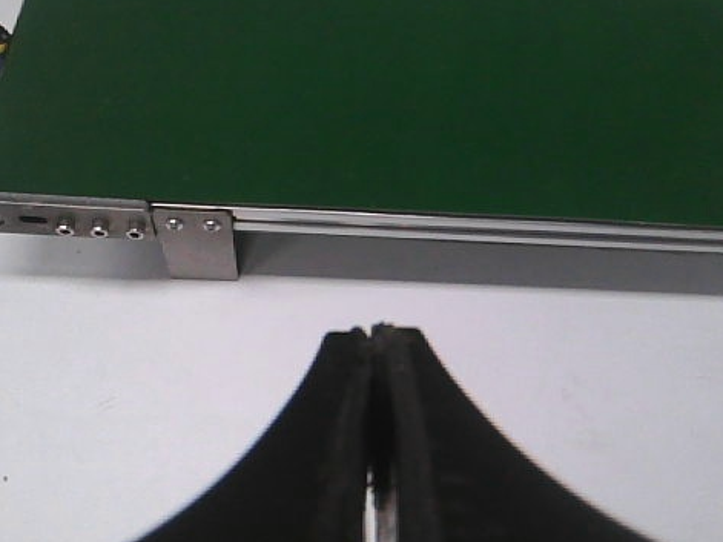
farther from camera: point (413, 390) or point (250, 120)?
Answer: point (250, 120)
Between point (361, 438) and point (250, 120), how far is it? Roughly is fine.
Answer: 263 mm
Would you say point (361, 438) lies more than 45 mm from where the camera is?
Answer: yep
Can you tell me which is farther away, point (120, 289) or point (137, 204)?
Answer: point (120, 289)
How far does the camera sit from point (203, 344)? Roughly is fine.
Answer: 366 mm
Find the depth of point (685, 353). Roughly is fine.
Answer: 385 mm
